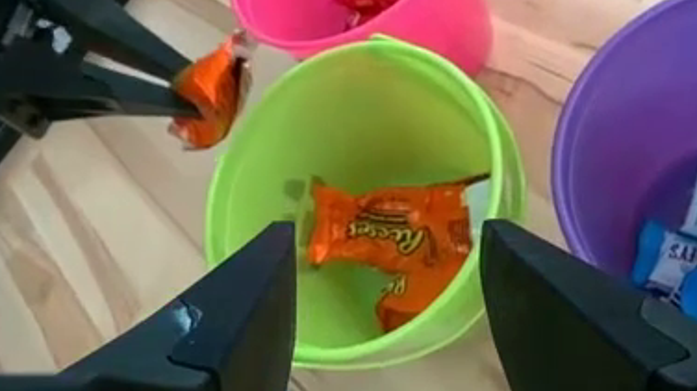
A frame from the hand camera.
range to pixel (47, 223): 54.0 cm
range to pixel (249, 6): 35.7 cm
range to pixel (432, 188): 33.2 cm
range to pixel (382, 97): 31.7 cm
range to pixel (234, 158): 30.9 cm
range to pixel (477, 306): 24.1 cm
